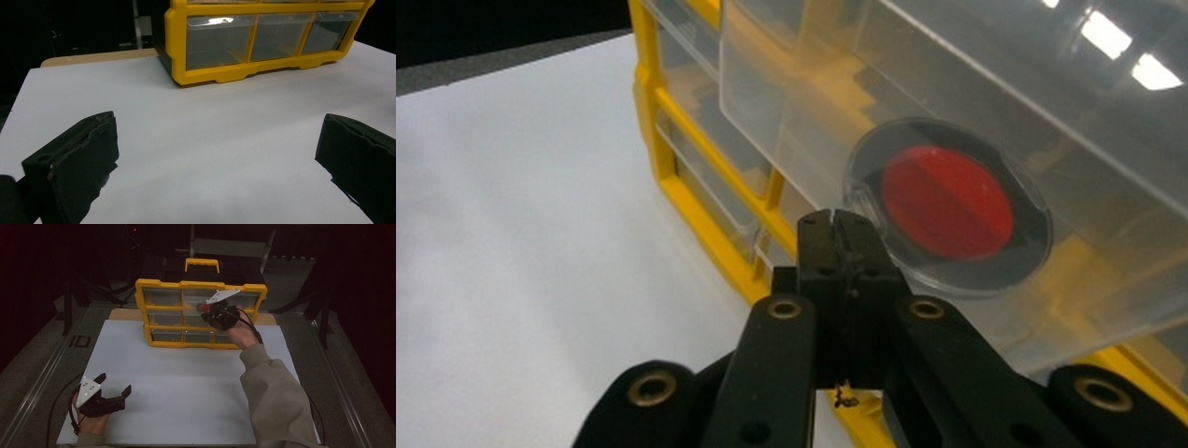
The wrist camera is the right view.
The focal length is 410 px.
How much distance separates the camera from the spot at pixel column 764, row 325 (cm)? About 6.9cm
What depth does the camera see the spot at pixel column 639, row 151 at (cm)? About 39.5cm
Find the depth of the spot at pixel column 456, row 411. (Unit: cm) About 25.9cm
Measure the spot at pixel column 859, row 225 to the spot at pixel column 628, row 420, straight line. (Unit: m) About 0.073m
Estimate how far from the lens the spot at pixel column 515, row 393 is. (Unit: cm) About 26.9cm
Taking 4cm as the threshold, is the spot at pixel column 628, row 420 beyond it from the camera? Yep
